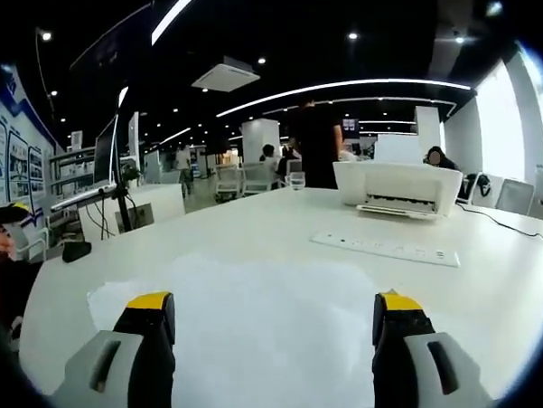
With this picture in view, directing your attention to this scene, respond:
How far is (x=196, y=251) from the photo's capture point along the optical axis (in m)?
0.33

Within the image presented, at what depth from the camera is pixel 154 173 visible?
10.303 ft

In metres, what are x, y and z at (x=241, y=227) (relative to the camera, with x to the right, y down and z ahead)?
(-0.072, 0.056, 0.451)

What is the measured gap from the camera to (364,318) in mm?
149

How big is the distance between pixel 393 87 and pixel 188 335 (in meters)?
5.28

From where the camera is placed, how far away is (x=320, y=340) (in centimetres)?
13.3

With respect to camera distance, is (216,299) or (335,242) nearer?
(216,299)

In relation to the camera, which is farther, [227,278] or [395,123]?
[395,123]

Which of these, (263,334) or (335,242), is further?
(335,242)

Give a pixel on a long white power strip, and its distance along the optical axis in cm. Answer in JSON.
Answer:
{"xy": [386, 248], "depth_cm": 28.7}

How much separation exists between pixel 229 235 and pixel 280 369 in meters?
0.32

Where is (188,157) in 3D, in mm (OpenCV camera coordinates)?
(-2246, -1259, 4714)

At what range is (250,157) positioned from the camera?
531.0 cm

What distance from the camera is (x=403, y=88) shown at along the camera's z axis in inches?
124.28

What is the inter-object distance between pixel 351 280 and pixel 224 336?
166mm

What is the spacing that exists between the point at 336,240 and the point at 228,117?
17.792ft

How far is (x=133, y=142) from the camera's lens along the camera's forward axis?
2.52 m

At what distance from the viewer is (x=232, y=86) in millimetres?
3040
